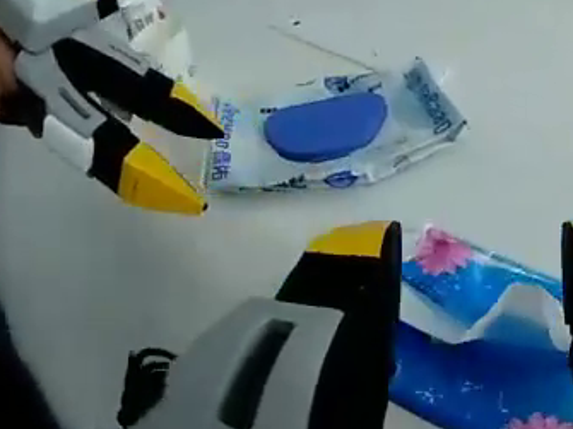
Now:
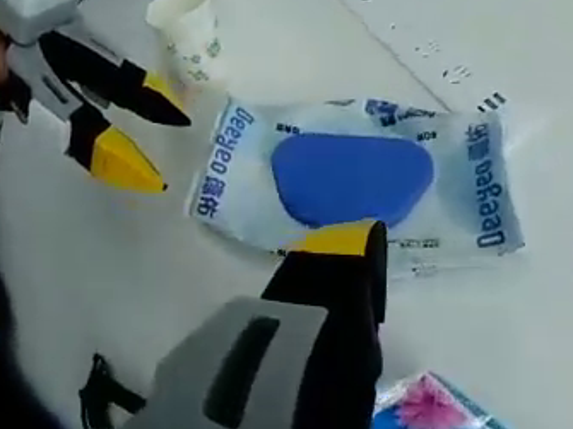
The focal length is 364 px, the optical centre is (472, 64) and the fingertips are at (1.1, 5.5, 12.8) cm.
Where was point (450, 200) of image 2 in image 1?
[405, 118]
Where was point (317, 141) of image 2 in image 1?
[294, 110]
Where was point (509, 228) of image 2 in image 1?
[453, 115]
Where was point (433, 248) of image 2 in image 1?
[403, 143]
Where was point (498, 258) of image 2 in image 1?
[452, 142]
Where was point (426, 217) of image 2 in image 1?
[391, 132]
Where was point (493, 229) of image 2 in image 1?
[441, 121]
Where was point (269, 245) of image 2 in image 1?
[277, 183]
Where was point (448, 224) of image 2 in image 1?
[409, 130]
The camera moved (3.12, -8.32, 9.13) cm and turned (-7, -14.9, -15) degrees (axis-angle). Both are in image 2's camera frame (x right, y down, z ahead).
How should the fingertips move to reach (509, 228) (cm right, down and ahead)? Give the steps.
Same point in image 1: (453, 115)
Lens distortion: too large to triangulate
Estimated depth: about 19.1 cm
Right of the camera: about 2.1 cm
Down from the camera: about 9.3 cm
From the fingertips = (right, down, depth) - fingertips = (2.1, 9.3, 19.1) - (1.1, 5.5, 12.8) = (1.0, 3.8, 6.3) cm
Between the fingers? no
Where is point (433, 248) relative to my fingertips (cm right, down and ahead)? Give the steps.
Same point in image 1: (403, 143)
Lens distortion: too large to triangulate
Estimated depth: about 19.2 cm
Right of the camera: about -2.2 cm
Down from the camera: about 10.8 cm
From the fingertips = (right, down, depth) - fingertips = (-2.2, 10.8, 19.2) - (1.1, 5.5, 12.8) = (-3.3, 5.3, 6.4) cm
Between the fingers? no
